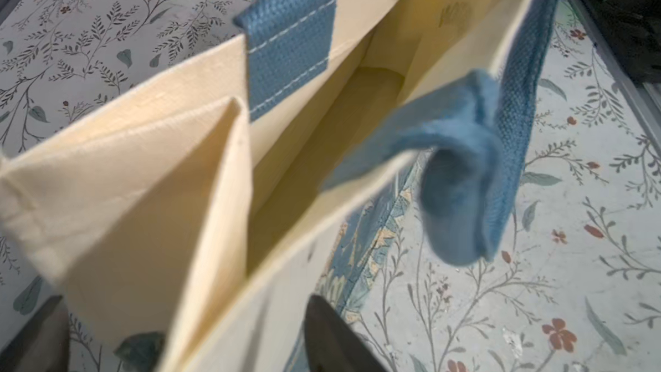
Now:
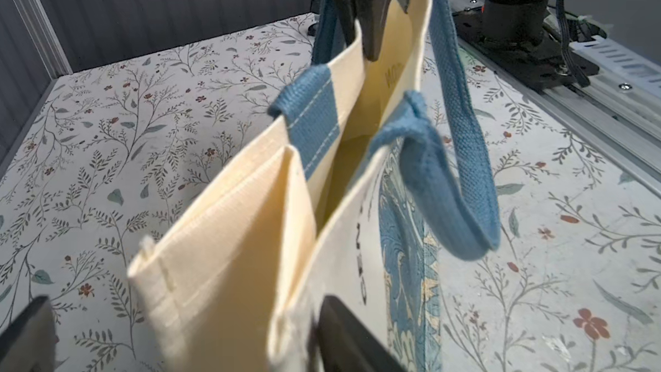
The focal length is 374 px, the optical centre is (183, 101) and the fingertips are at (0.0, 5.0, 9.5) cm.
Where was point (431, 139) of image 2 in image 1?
[486, 163]
